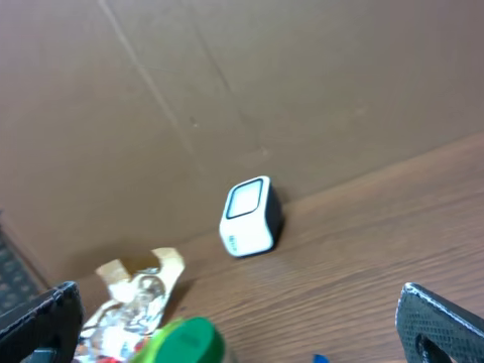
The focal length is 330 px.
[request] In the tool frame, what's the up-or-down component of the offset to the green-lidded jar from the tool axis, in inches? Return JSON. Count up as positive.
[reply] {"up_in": -7.8}
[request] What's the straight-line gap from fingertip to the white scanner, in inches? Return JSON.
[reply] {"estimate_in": 17.3}
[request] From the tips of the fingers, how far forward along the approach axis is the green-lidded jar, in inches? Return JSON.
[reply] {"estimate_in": 5.8}
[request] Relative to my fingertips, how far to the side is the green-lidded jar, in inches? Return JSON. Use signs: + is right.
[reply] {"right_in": -2.0}
